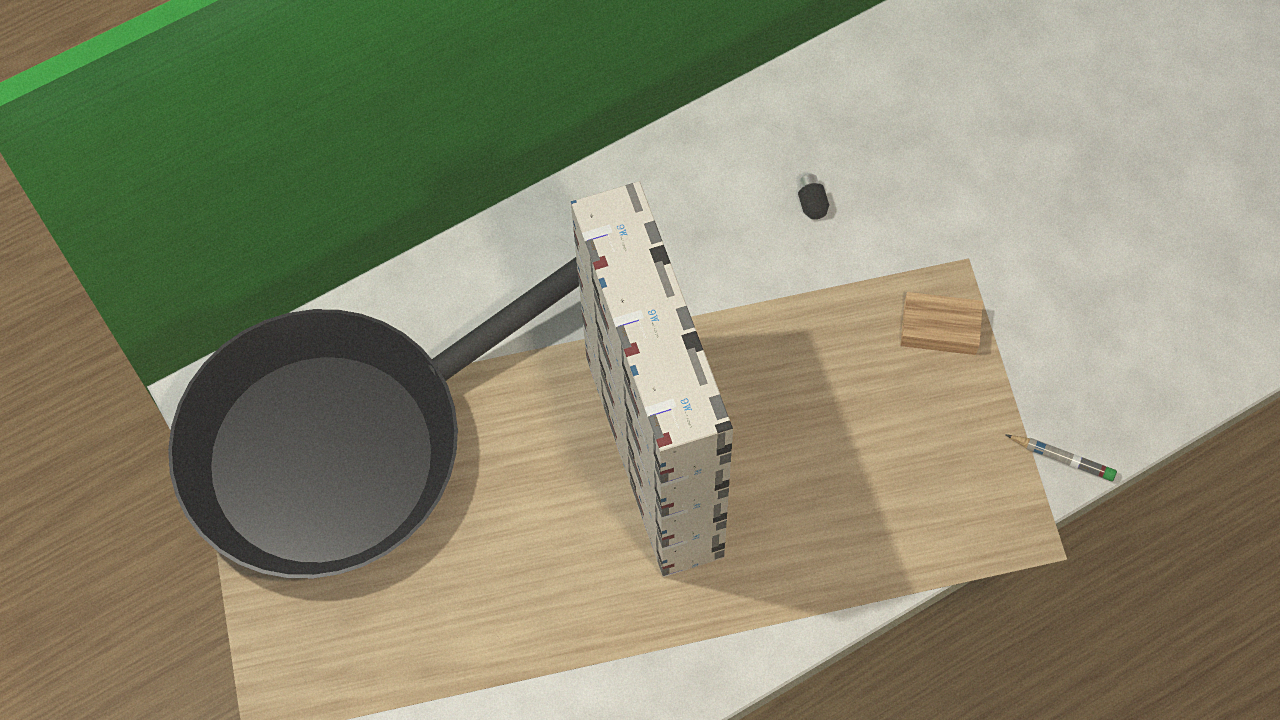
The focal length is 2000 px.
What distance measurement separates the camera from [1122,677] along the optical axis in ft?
8.069

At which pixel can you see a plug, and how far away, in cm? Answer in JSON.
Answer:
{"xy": [812, 197], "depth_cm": 176.8}

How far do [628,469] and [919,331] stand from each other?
0.280 m

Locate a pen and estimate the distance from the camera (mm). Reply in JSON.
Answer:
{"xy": [1065, 457], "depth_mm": 1679}

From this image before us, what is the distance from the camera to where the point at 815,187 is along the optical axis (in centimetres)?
177.2

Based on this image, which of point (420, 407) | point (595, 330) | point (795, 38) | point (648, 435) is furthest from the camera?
point (795, 38)

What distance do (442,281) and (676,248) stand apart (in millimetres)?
209

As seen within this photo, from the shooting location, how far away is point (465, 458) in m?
1.698

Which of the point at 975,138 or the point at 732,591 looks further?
the point at 975,138

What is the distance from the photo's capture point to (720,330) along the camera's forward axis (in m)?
1.743

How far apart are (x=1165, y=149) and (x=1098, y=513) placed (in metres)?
0.839

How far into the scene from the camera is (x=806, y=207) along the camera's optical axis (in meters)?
1.770

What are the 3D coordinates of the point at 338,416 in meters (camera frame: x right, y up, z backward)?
(-0.257, -0.048, -1.711)

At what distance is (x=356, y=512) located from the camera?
5.498 ft

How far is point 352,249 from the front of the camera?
2.060m

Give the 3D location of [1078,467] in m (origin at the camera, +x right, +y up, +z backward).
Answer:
(0.367, -0.090, -1.678)

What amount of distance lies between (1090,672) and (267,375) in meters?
1.201

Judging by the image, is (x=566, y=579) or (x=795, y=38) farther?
(x=795, y=38)

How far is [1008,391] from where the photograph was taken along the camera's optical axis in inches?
67.51
